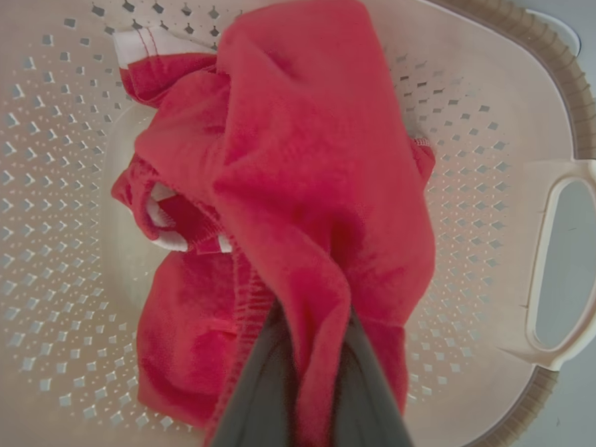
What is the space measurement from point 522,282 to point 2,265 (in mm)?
282

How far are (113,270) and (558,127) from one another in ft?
0.94

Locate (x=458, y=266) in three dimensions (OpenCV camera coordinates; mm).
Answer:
(111, 30, 220)

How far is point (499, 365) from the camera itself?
18.0cm

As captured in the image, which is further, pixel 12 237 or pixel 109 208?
pixel 109 208

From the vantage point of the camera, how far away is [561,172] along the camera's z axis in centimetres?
17.1

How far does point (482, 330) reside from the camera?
19.4 cm

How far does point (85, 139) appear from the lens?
0.683 ft

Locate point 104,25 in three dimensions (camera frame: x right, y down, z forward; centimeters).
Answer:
(-10.6, -10.9, 18.5)

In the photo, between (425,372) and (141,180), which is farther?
(425,372)

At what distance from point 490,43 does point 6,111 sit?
9.36 inches

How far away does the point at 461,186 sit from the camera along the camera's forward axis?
22.5 cm

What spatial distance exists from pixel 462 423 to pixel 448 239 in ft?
0.39

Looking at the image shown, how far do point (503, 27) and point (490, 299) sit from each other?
0.15 metres

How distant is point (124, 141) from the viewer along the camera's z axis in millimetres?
227

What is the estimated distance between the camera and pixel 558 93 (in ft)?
0.53

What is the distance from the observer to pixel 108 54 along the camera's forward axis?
0.650 ft

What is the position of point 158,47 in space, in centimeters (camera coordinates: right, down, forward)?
(-7.6, -9.7, 18.6)

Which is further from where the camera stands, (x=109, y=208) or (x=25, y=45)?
(x=109, y=208)

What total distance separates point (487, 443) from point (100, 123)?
11.60 inches

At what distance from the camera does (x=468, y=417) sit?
173 millimetres
